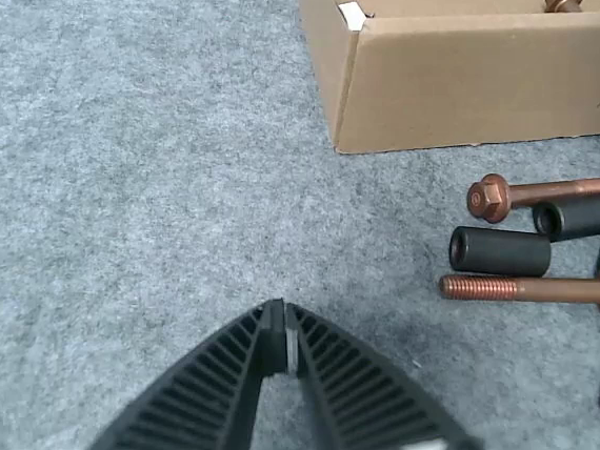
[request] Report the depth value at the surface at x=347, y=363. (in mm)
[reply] about 107 millimetres
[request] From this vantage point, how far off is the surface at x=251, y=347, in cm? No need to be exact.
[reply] about 11 centimetres
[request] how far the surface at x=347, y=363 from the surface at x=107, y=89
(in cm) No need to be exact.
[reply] about 18 centimetres
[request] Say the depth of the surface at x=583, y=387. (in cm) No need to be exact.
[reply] about 17 centimetres
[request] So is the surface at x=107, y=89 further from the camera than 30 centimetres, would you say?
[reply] no
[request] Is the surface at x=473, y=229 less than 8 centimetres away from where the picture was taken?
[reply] no
